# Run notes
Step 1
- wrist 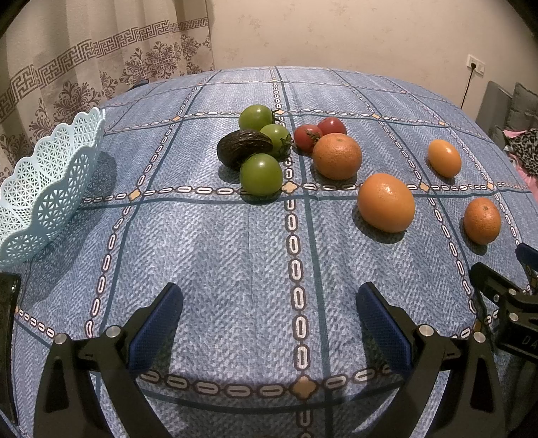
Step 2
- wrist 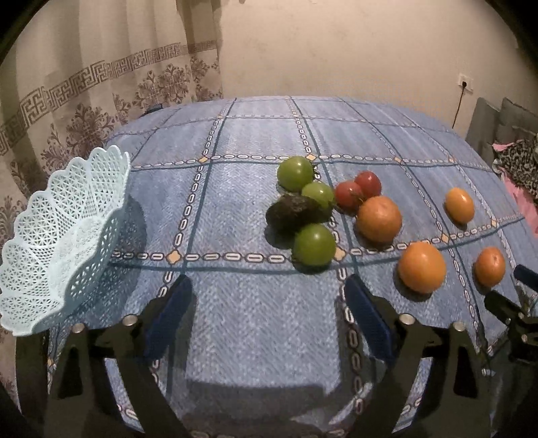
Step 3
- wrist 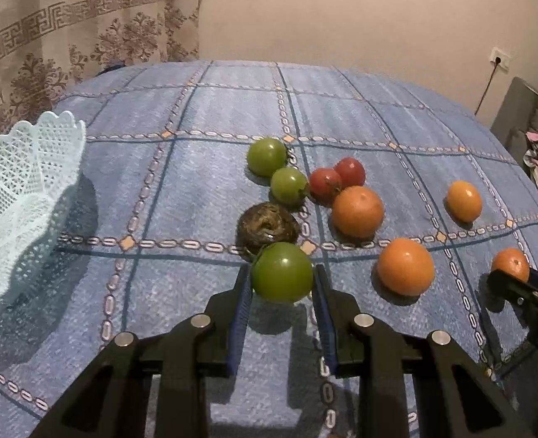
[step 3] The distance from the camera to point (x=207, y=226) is 7.0 inches.
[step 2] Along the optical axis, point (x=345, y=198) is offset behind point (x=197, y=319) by 2.1 inches.
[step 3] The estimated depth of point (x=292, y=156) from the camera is 9.5 inches.
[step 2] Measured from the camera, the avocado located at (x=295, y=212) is 5.5 inches away.
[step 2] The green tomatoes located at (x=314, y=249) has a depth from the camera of 5.2 inches.
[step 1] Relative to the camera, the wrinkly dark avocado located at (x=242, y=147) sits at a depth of 5.8 inches.
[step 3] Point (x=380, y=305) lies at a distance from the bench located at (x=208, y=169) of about 6.8 inches.
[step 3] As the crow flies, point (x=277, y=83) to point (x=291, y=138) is 6.2 inches.
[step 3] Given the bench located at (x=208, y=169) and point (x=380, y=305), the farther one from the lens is the bench located at (x=208, y=169).
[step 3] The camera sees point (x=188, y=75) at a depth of 13.7 inches.
